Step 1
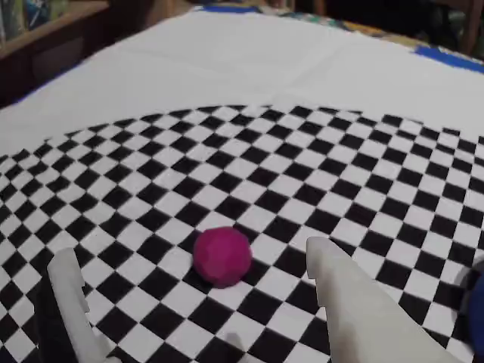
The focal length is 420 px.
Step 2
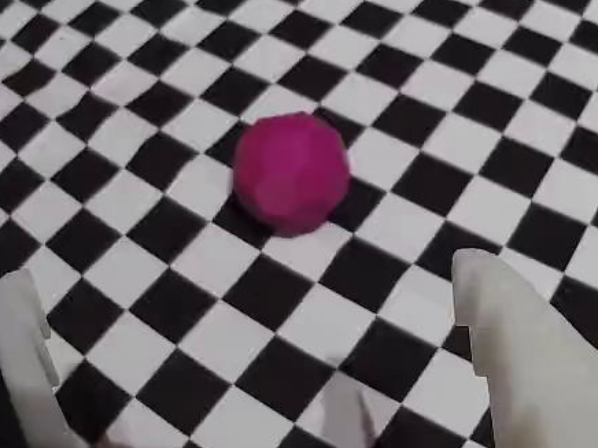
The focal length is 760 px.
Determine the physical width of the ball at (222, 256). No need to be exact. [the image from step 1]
Approximately 3 centimeters.
